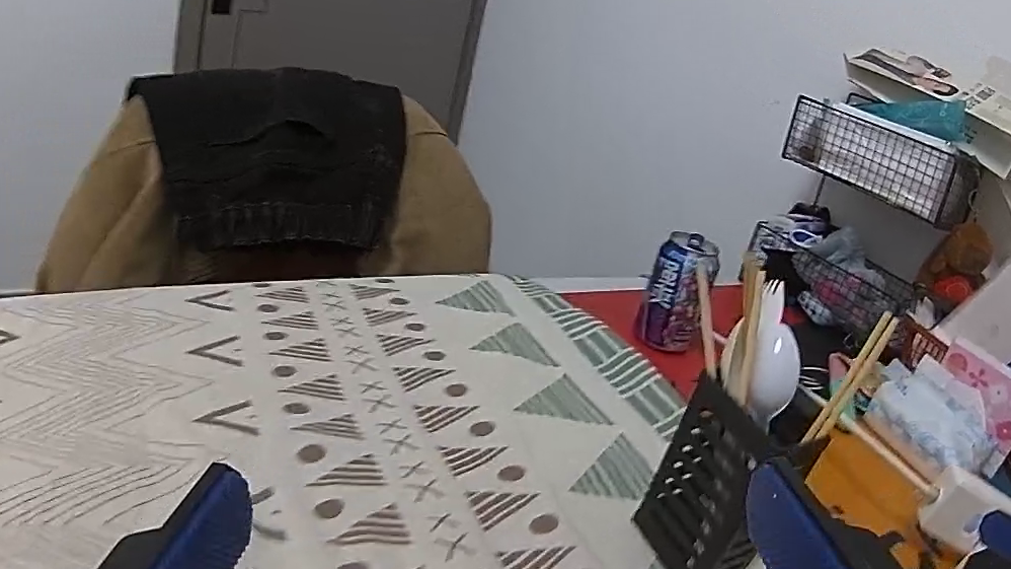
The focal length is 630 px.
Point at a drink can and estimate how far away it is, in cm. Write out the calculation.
Pixel: (668, 322)
Edge pixels: (659, 349), (697, 233)
Size in pixels = sqrt((697 - 659)**2 + (349 - 233)**2) = 122 px
True size ~ 12.2 cm
Distance = focal length * true size / size in pixels = 630 * 12.2 / 122 = 63.0 cm
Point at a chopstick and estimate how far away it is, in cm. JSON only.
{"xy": [876, 344], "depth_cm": 28.3}
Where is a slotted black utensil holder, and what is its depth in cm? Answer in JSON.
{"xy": [690, 513], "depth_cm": 34.0}
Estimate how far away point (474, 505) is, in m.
0.369
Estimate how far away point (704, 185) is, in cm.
112.8
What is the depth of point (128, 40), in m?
1.316
